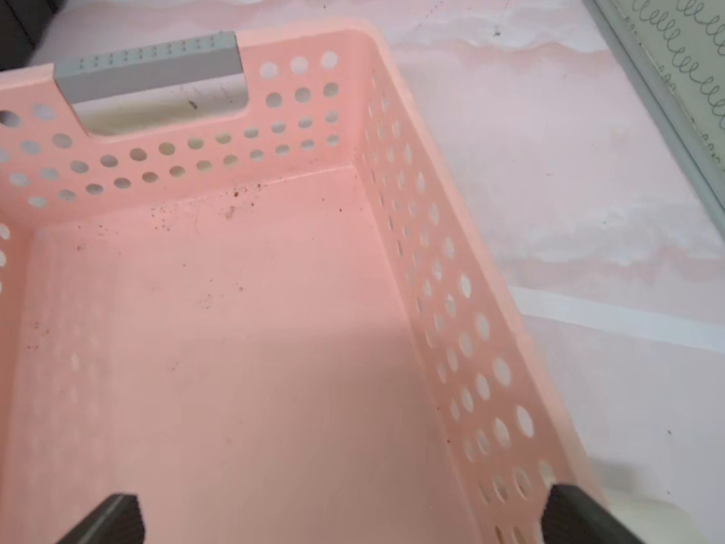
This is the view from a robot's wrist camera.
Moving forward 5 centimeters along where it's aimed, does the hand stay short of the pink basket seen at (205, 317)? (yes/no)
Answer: yes
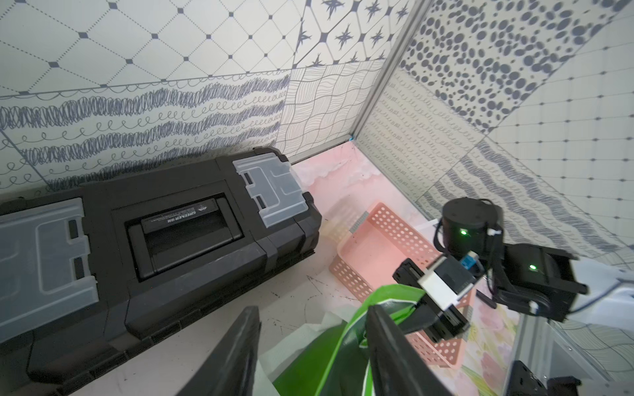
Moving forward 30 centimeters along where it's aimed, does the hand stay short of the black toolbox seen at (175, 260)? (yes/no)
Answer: no
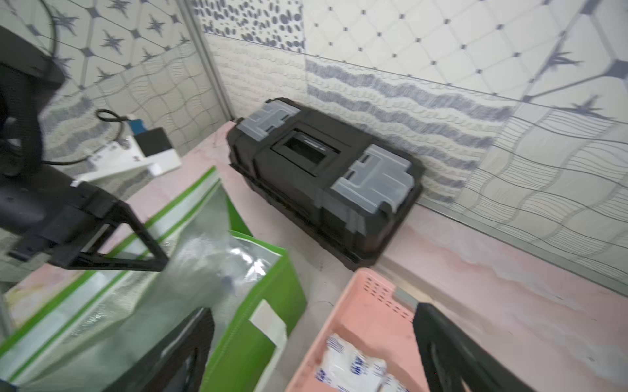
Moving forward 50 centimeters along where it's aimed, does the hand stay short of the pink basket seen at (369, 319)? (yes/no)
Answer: no
